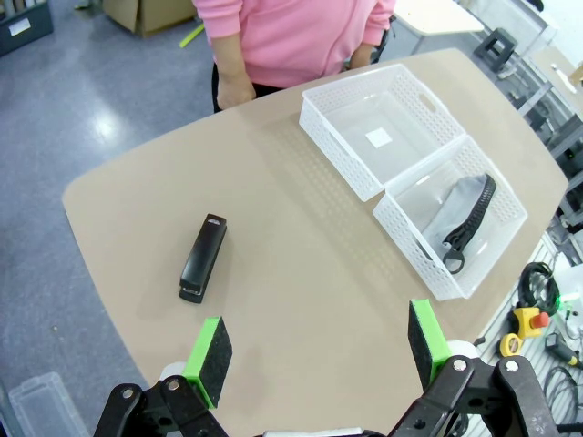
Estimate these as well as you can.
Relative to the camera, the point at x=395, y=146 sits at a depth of 63.4 centimetres.
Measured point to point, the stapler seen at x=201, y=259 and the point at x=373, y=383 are 30.1 centimetres apart.
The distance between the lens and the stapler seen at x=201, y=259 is 40.1 centimetres.
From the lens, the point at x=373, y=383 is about 43.5 centimetres away.
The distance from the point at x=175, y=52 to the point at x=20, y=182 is 123.5 centimetres.
